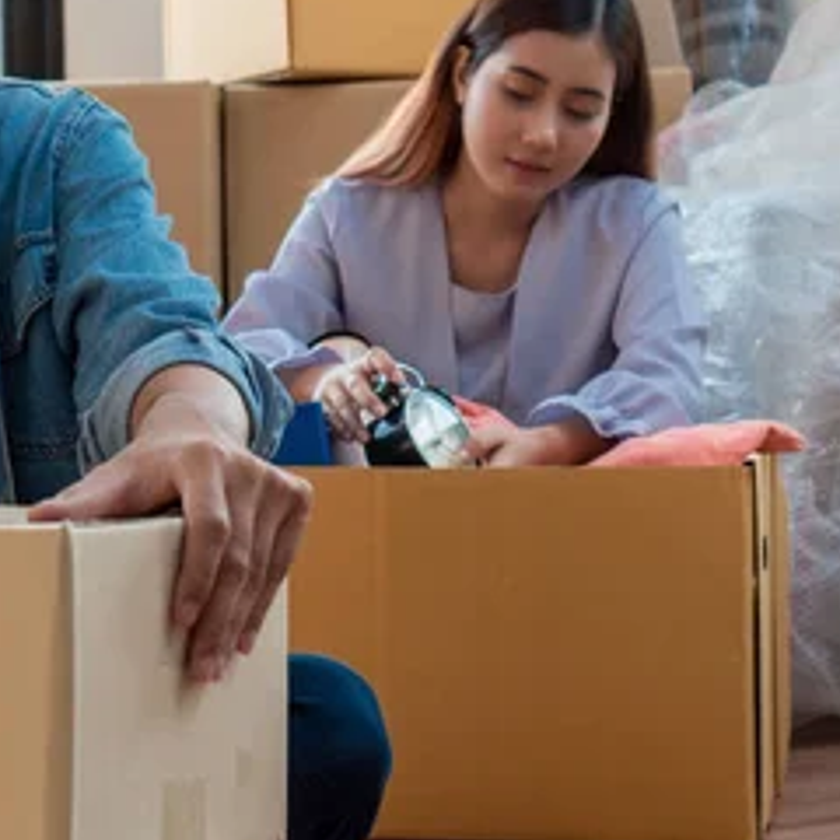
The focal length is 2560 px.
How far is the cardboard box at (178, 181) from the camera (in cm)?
308.8
